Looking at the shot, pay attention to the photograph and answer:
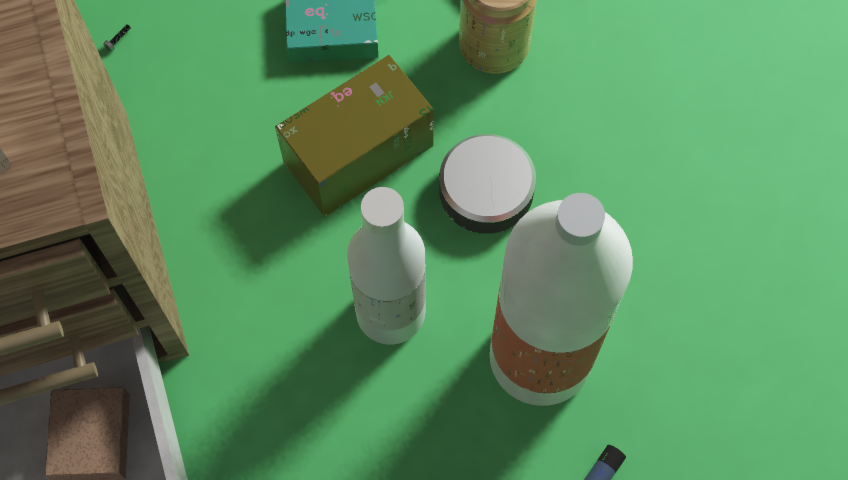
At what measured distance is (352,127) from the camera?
110.9cm

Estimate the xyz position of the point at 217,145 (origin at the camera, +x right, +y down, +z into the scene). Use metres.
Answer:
(-0.188, -0.086, 1.185)

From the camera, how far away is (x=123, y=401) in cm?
105.5

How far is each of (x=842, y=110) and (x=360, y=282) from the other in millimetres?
504

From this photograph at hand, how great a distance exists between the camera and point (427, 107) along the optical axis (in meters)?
1.116

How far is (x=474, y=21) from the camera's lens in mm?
1135

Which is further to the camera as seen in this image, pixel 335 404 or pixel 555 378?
pixel 335 404

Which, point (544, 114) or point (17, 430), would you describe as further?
point (544, 114)

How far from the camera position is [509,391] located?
42.96 inches

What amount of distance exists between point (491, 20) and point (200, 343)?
374 millimetres

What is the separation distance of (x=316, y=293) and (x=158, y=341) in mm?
140

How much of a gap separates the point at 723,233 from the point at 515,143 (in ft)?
0.659

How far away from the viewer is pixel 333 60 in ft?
3.989

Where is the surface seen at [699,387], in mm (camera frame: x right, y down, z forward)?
(233, 125, 1100)

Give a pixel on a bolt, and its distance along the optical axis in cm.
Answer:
(116, 38), 121.7 cm

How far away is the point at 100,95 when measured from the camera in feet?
3.300

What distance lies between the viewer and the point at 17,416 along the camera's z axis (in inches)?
42.25

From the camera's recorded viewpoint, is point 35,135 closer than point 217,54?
Yes
